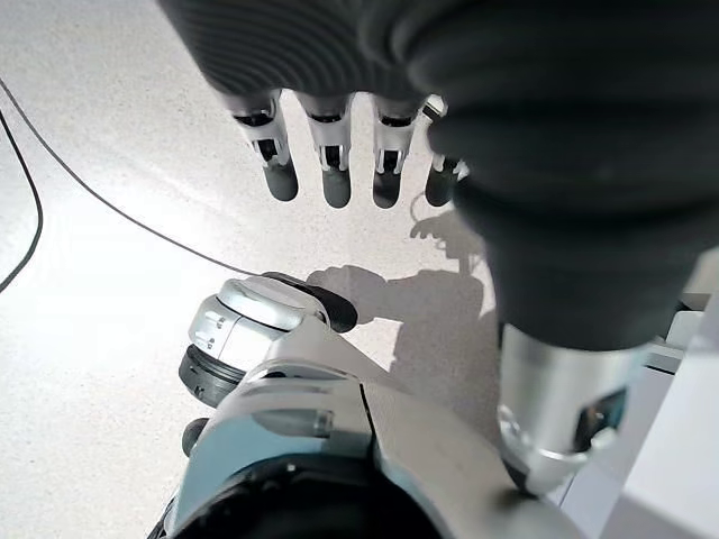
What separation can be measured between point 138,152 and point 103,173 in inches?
2.59

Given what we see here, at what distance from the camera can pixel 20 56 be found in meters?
0.53

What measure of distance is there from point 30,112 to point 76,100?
7.3 centimetres

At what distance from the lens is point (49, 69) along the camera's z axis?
540mm

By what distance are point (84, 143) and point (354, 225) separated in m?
0.47

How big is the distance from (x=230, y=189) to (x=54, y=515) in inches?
24.76

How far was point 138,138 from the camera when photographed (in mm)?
569

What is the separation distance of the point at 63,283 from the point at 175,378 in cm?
23.6

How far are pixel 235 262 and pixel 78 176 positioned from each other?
0.909 ft

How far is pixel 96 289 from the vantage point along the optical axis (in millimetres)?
572

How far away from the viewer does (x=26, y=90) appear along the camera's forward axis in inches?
21.21

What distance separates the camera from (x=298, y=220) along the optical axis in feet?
2.10

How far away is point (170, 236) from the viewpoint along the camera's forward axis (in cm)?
58.7

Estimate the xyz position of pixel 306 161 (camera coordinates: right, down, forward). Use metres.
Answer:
(-0.089, -0.259, 0.648)

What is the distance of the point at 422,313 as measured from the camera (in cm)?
71.6

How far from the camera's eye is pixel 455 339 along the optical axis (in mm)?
726

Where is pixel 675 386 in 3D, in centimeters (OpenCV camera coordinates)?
(46.5, 12.8, 49.3)

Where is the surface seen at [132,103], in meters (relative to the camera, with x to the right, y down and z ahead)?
(-0.361, -0.317, 0.564)
